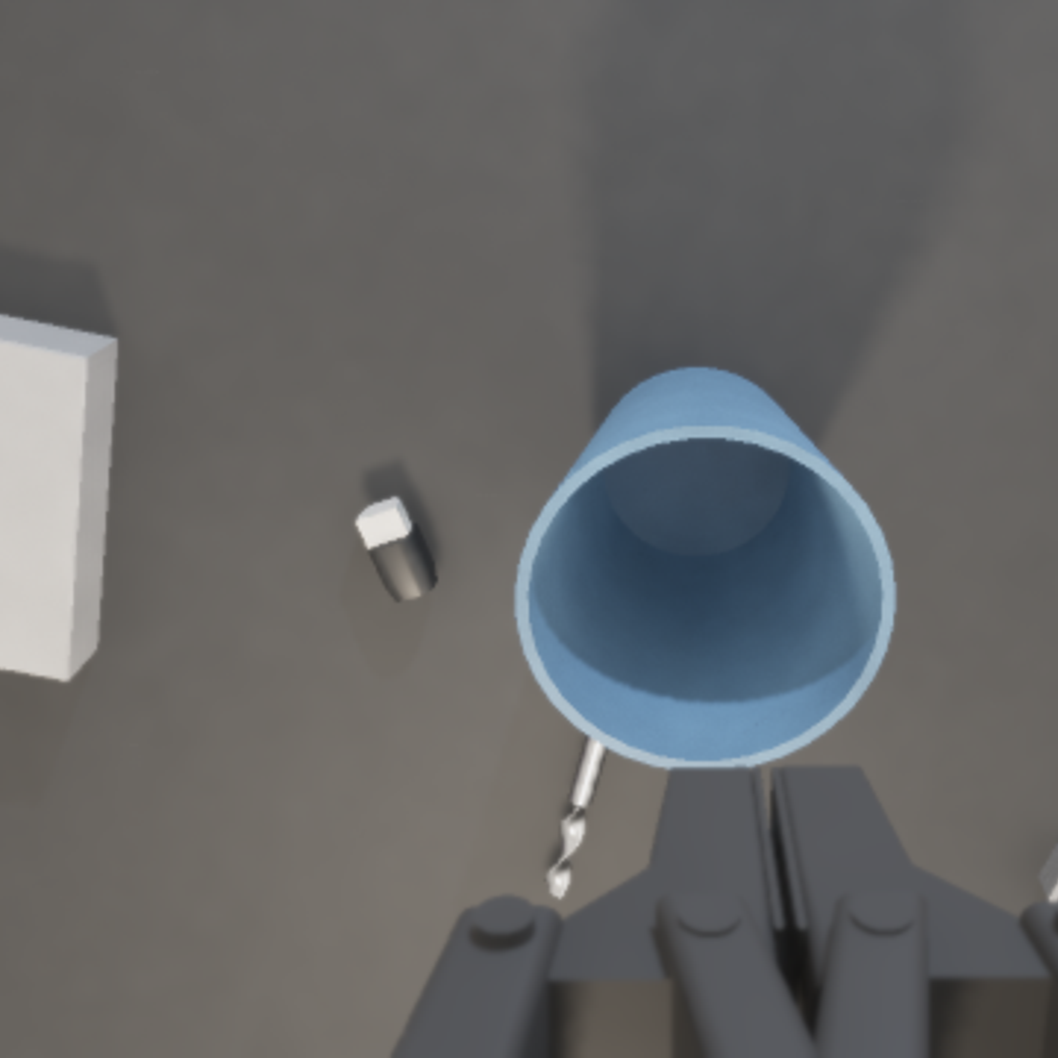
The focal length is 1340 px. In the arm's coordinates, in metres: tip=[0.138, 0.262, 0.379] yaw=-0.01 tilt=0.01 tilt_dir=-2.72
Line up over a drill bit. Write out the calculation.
Drill bit: at (577, 815)
Going straight down, the gripper lands at: (698, 281)
Error right in the picture ≈ -0.041 m
Error up in the picture ≈ -0.181 m
Picture right, in the arm's axes = (cos(yaw), sin(yaw)) = (cos(-0.01), sin(-0.01)) = (1.000, -0.010)
Picture up, in the arm's axes = (-sin(yaw), cos(yaw)) = (0.010, 1.000)
Move = error right · picture right + error up · picture up = -0.041 · (1.000, -0.010) + (-0.181) · (0.010, 1.000) = (-0.043, -0.181) m
New position = tip + move = (0.138, 0.262) + (-0.043, -0.181) = (0.095, 0.081) m
Distance to move = √((-0.043)² + (-0.181)²) = 0.186 m
Lined up already (within 0.02 m)? 0.186 ≥ 0.02, so no
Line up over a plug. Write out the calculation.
Plug: at (398, 551)
Going straight down, the gripper lands at: (698, 281)
Error right in the picture ≈ -0.093 m
Error up in the picture ≈ -0.080 m
Picture right, in the arm's axes = (cos(yaw), sin(yaw)) = (cos(-0.01), sin(-0.01)) = (1.000, -0.010)
Picture up, in the arm's axes = (-sin(yaw), cos(yaw)) = (0.010, 1.000)
Move = error right · picture right + error up · picture up = -0.093 · (1.000, -0.010) + (-0.080) · (0.010, 1.000) = (-0.094, -0.079) m
New position = tip + move = (0.138, 0.262) + (-0.094, -0.079) = (0.044, 0.183) m
Distance to move = √((-0.094)² + (-0.079)²) = 0.123 m
Lined up already (within 0.02 m)? 0.123 ≥ 0.02, so no
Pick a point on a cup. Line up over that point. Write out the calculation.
Cup: at (703, 580)
Going straight down, the gripper lands at: (698, 281)
Error right in the picture ≈ 0.001 m
Error up in the picture ≈ -0.088 m
Picture right, in the arm's axes = (cos(yaw), sin(yaw)) = (cos(-0.01), sin(-0.01)) = (1.000, -0.010)
Picture up, in the arm's axes = (-sin(yaw), cos(yaw)) = (0.010, 1.000)
Move = error right · picture right + error up · picture up = 0.001 · (1.000, -0.010) + (-0.088) · (0.010, 1.000) = (0.000, -0.088) m
New position = tip + move = (0.138, 0.262) + (0.000, -0.088) = (0.138, 0.174) m
Distance to move = √(0.000² + (-0.088)²) = 0.088 m
Lined up already (within 0.02 m)? 0.088 ≥ 0.02, so no
